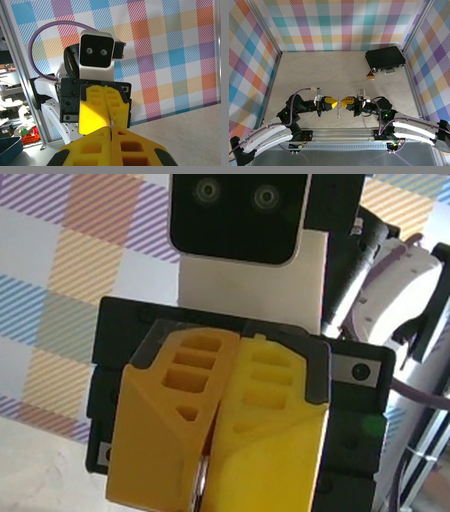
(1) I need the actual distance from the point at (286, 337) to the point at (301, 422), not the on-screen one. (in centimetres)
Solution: 5.2 cm
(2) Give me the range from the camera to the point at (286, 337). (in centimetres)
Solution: 16.6 cm
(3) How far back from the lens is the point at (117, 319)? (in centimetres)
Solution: 18.1 cm
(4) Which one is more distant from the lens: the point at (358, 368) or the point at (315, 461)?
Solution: the point at (358, 368)
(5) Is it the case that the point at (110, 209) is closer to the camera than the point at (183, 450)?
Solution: no
